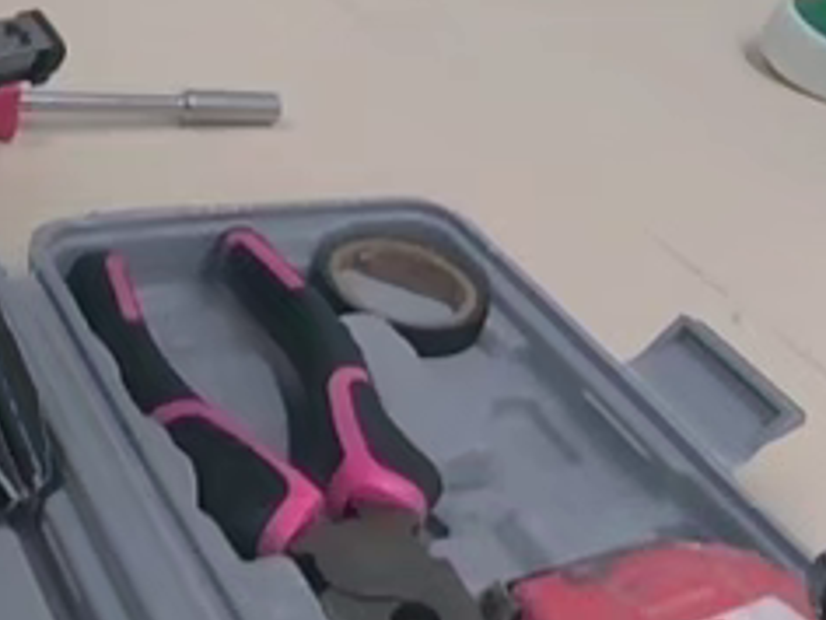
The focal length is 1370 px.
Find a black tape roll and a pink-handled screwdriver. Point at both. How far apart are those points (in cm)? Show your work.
Black tape roll: at (407, 278), depth ≈ 34.8 cm
Pink-handled screwdriver: at (197, 110), depth ≈ 42.4 cm
Offset in the image plane ≈ 8.4 cm
Depth offset = 42.4 - 34.8 = 7.6 cm
Straight-line distance = √(offset in the image plane² + depth offset²) = √(8.4² + 7.6²) = 11.3 cm
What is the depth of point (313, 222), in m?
0.353
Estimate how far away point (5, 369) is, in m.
0.245
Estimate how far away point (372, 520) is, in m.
0.257
